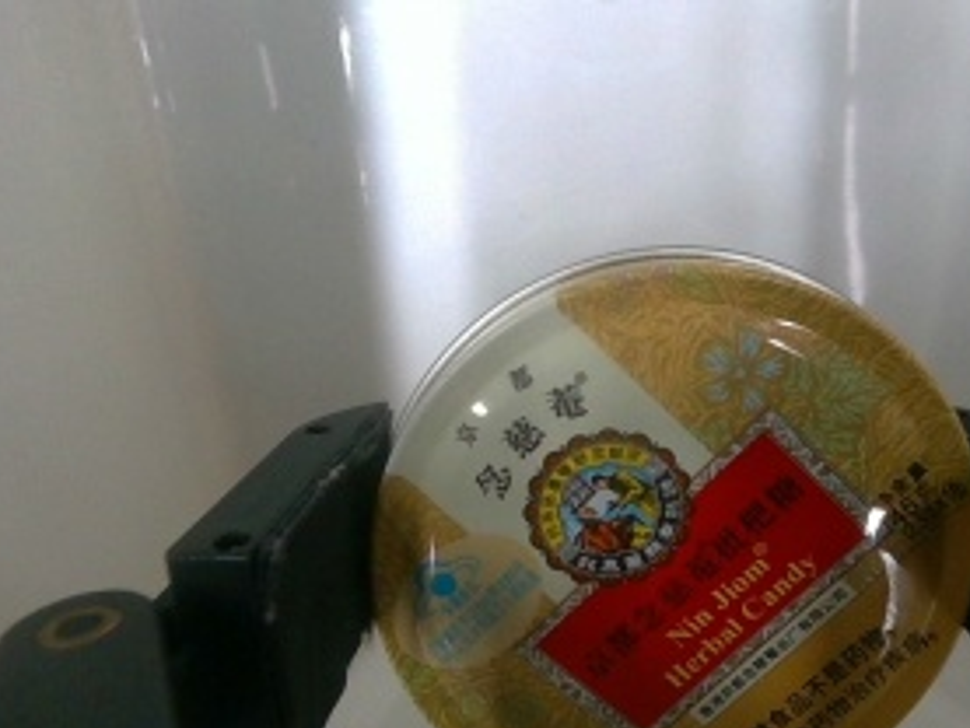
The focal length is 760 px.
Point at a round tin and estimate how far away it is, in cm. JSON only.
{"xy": [677, 512], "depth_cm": 8.0}
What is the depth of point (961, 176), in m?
0.135
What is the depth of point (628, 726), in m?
0.086
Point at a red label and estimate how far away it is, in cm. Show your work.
Position in the image: (646, 638)
Opposite edges: (594, 690), (819, 480)
Span in the image = sqrt((819 - 594)^2 + (690 - 480)^2) = 308 px
Physical span: about 3.4 cm
Depth = focal length * physical span / span in the image = 760 * 3.4 / 308 = 8.4 cm
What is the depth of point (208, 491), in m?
0.150
